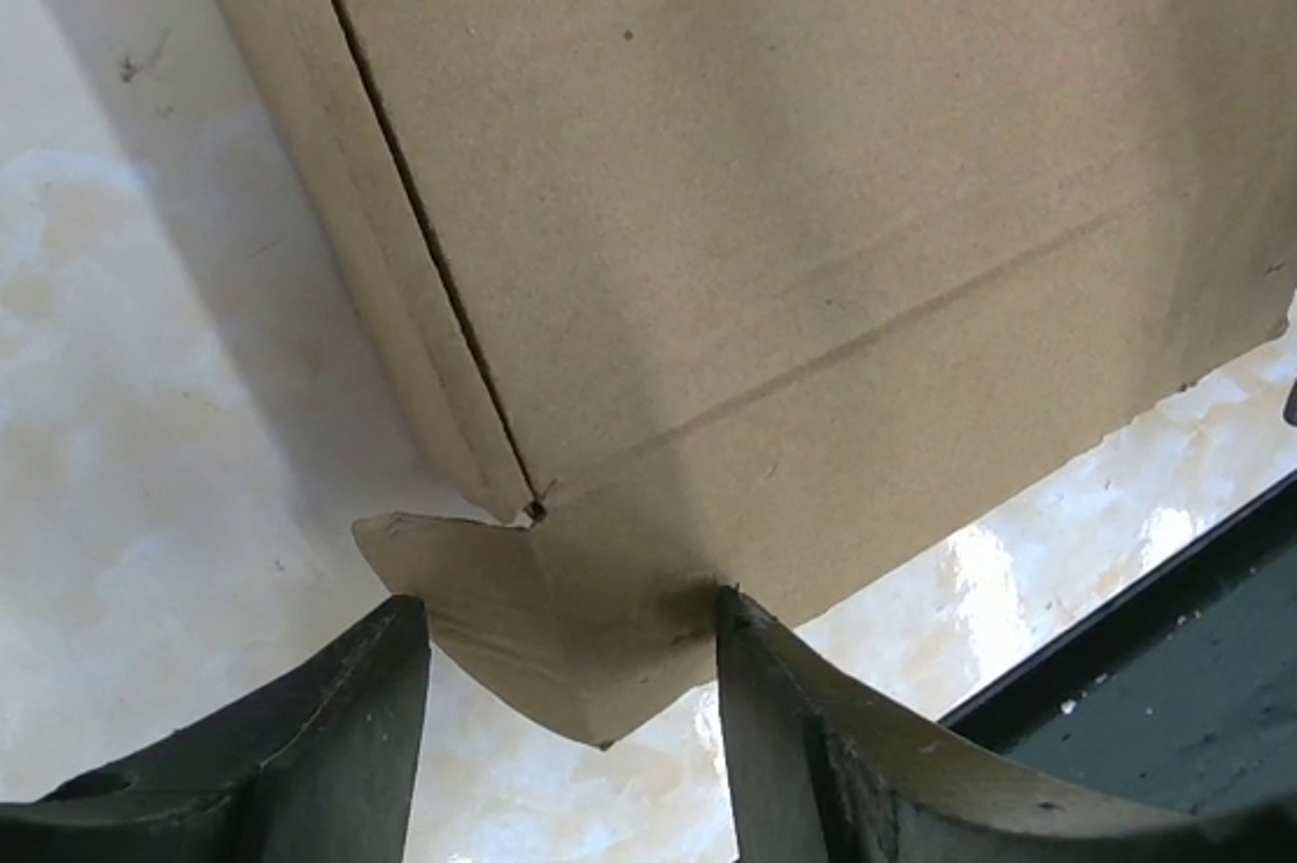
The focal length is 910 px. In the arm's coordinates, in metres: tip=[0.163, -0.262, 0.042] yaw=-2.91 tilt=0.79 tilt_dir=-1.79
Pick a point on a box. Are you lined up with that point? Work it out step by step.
Box: pixel (754, 253)
Going straight down, the gripper lands at: (568, 617)
Offset right in the picture: about 0.018 m
Offset up in the picture: about 0.056 m
Picture right, in the arm's axes = (cos(yaw), sin(yaw)) = (cos(-2.91), sin(-2.91)) = (-0.973, -0.230)
Picture up, in the arm's axes = (-sin(yaw), cos(yaw)) = (0.230, -0.973)
Move = offset right * picture right + offset up * picture up = 0.018 * (-0.973, -0.230) + 0.056 * (0.230, -0.973) = (-0.005, -0.059) m
New position = tip + move = (0.163, -0.262) + (-0.005, -0.059) = (0.158, -0.321) m
Distance to move = sqrt((-0.005)^2 + (-0.059)^2) = 0.059 m
Lined up (within 0.02 m)? 0.059 >= 0.02, so no
